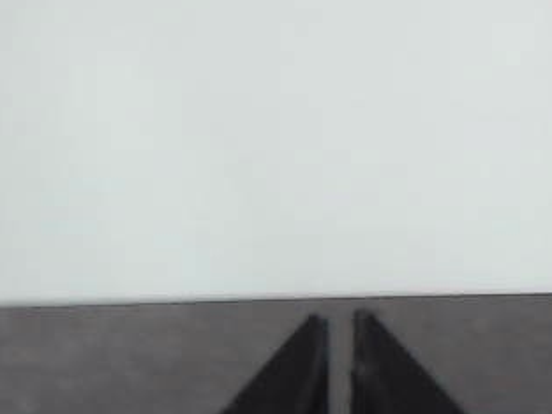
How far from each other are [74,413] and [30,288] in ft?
0.830

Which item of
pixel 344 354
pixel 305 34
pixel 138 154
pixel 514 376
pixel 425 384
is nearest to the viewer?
pixel 425 384

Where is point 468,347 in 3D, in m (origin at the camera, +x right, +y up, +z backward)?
(0.157, -0.115, -0.653)

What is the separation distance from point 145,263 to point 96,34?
224mm

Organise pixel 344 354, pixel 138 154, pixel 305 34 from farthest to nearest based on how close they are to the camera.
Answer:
1. pixel 138 154
2. pixel 305 34
3. pixel 344 354

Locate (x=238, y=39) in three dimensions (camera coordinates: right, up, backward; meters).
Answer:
(-0.034, 0.154, -0.725)

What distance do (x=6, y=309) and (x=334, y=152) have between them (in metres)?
0.355

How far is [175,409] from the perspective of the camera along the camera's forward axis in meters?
0.584

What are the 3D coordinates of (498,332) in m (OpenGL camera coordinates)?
(0.191, -0.108, -0.682)

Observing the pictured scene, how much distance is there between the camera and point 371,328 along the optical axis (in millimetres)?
119

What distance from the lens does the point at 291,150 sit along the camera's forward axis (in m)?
0.749

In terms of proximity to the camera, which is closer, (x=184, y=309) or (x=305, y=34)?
(x=305, y=34)

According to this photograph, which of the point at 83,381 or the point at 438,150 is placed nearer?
the point at 83,381

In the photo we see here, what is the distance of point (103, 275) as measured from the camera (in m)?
0.803

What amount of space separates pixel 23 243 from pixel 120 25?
0.236 m

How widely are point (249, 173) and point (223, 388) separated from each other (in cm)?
22.2

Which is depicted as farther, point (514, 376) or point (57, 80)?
point (57, 80)

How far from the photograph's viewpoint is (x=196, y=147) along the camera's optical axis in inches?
29.84

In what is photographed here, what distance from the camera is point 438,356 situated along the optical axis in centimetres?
64.2

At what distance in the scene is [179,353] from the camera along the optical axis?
2.239ft

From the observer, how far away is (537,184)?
729 millimetres

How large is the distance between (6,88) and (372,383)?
0.725 m

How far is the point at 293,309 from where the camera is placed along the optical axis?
0.764 m
